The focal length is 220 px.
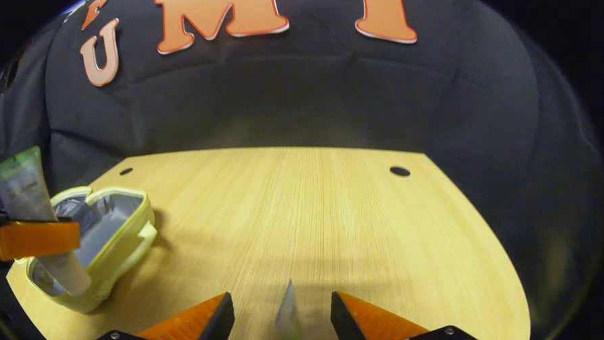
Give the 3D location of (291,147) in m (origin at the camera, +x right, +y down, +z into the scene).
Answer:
(-0.031, -0.077, 0.646)

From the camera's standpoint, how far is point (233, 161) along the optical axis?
1.855ft

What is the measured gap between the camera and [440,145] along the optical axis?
59.7cm

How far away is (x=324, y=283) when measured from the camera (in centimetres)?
23.2

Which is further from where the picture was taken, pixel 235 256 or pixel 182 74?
pixel 182 74

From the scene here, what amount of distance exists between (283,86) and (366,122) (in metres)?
0.247

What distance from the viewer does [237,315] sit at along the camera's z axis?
0.607 ft

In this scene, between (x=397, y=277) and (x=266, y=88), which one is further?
(x=266, y=88)

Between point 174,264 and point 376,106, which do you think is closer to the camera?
point 174,264

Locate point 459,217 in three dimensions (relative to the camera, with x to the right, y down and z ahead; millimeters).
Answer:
(323, 88, 347)

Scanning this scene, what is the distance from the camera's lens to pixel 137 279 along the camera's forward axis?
0.211m

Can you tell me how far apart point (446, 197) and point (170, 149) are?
818 millimetres

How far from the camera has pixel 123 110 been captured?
1.751 ft

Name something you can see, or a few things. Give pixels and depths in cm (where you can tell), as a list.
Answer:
- gripped tube (23,192)
- table (316,212): 36.3 cm

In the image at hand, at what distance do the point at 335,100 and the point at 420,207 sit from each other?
14.07 inches

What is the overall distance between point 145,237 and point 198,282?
13.0cm

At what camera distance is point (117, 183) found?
0.478m

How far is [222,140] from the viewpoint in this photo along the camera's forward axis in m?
0.633
